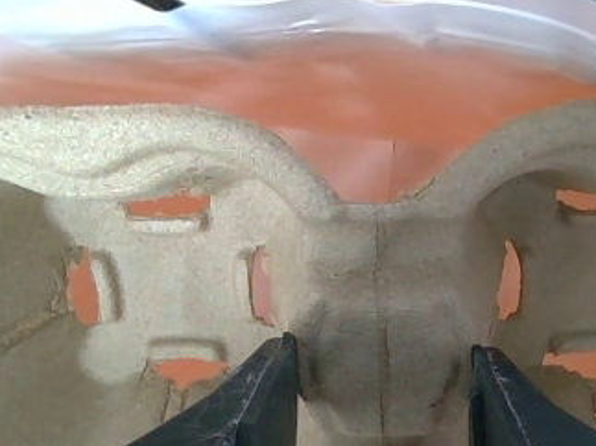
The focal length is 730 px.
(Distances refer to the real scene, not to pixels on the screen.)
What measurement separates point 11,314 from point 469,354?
9.9 centimetres

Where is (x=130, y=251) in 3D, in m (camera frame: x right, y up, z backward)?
(-0.039, -0.007, -0.180)

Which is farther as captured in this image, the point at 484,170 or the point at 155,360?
the point at 155,360

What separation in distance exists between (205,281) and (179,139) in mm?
56

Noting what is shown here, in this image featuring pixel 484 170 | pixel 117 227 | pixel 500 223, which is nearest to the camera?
pixel 484 170

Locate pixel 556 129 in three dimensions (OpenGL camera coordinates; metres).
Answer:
(0.045, 0.016, -0.122)

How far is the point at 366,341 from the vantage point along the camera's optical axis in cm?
13.9

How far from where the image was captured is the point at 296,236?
0.142m

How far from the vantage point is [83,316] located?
0.181 metres

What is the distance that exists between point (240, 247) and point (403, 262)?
0.171 ft

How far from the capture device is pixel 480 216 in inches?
5.52

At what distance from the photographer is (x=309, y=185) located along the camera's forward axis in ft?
0.433

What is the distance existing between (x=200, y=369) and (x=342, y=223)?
7.5 centimetres

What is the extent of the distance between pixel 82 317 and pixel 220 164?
0.069m

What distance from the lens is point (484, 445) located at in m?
0.121

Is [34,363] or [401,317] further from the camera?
[34,363]

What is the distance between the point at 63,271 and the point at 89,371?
0.085ft

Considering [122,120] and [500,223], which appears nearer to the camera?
[122,120]

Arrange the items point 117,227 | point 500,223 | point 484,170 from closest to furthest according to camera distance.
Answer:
point 484,170, point 500,223, point 117,227

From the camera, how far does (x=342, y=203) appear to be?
133 millimetres

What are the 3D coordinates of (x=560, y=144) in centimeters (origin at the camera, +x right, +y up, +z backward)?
(4.6, 1.4, -12.3)

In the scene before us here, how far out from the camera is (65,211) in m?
0.172

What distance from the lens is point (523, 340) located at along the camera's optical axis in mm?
178
